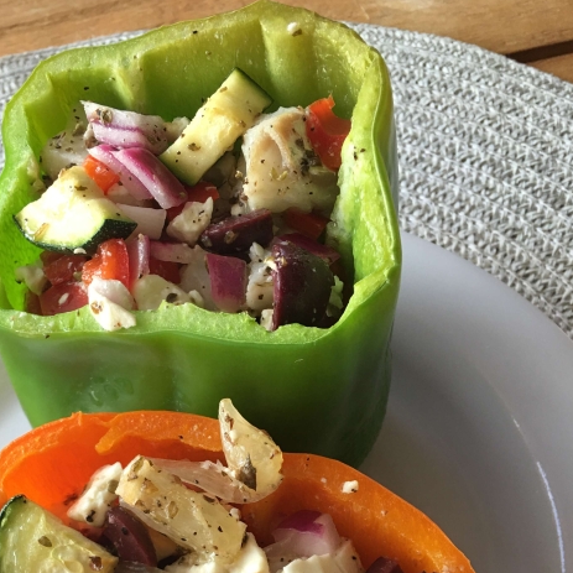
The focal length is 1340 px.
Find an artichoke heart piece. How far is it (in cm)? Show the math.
Location: (180, 511)
Edge pixels: (123, 475), (240, 548)
Apparent size = √((240 - 123)² + (548 - 475)²) = 138 px
Actual size ≈ 2.4 cm
Depth = focal length · actual size / apparent size = 1340 · 2.4 / 138 = 23.3 cm
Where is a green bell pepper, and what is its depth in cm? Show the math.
Location: (187, 336)
Edge pixels: (191, 410), (232, 12)
Apparent size = √((232 - 191)² + (410 - 12)²) = 400 px
Actual size ≈ 8.0 cm
Depth = focal length · actual size / apparent size = 1340 · 8.0 / 400 = 26.8 cm
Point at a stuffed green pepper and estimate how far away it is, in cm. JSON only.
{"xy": [202, 228], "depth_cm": 26.8}
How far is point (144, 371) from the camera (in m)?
0.265
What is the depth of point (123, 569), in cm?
23.5
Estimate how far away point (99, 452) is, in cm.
25.0
